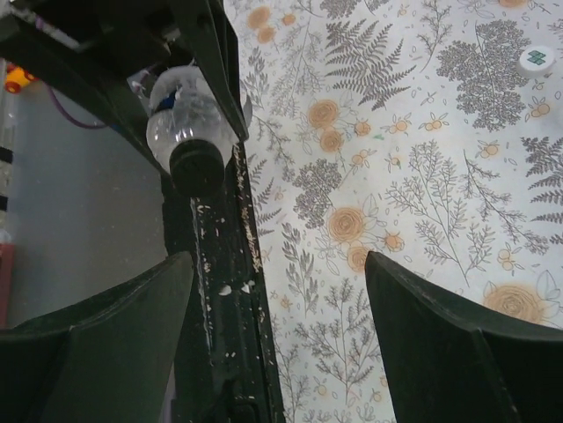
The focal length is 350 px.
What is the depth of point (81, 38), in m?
0.204
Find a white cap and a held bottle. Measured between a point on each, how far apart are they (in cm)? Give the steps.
White cap: at (534, 60), depth ≈ 33.7 cm
Held bottle: at (183, 118), depth ≈ 20.7 cm
Gap in the image plane ≈ 32.2 cm
Depth gap = 33.7 - 20.7 = 13.0 cm
Distance = sqrt(gap in the image plane^2 + depth gap^2) = sqrt(32.2^2 + 13.0^2) = 34.7 cm
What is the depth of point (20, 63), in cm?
17.1
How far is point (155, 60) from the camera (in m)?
0.241
